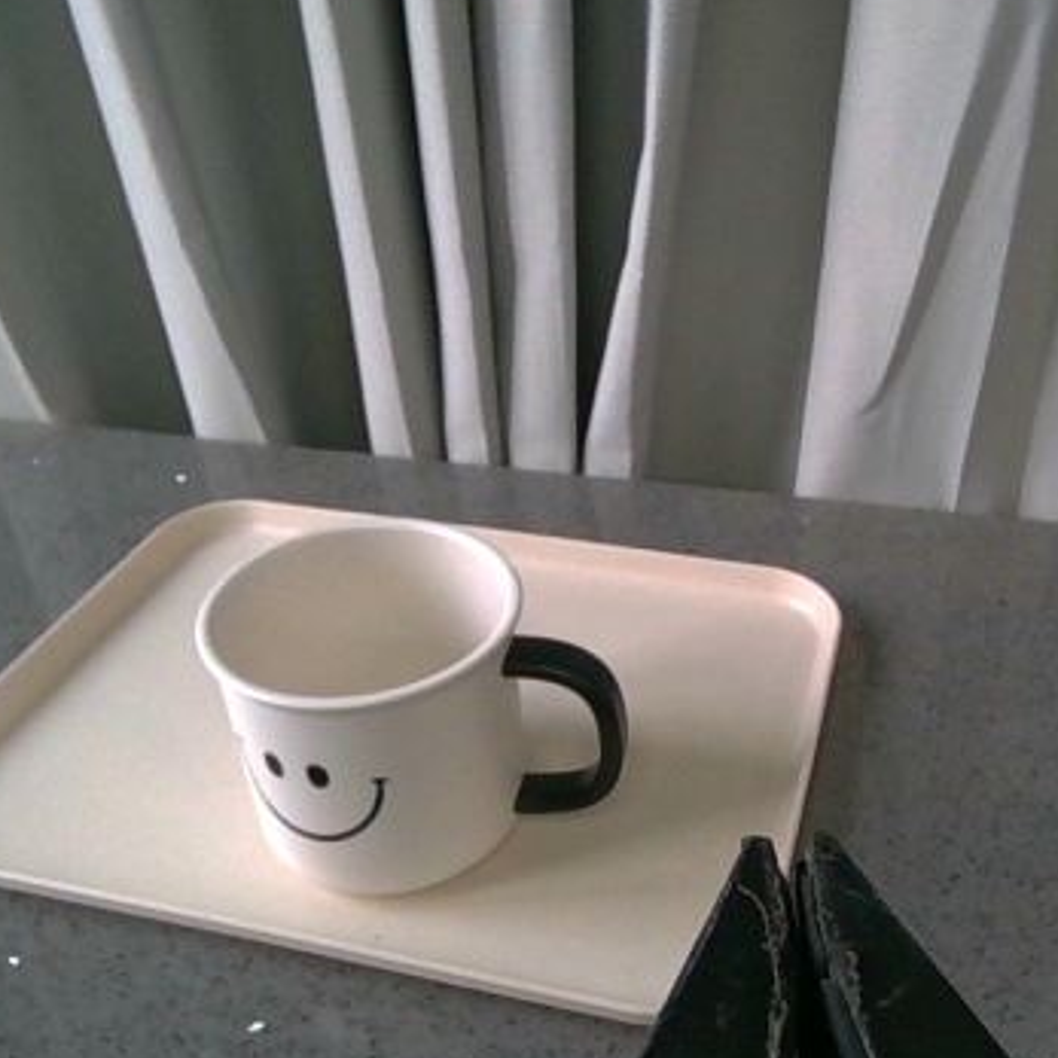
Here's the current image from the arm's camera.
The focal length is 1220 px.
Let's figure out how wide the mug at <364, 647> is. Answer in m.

0.098 m

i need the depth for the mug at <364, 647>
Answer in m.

0.412 m

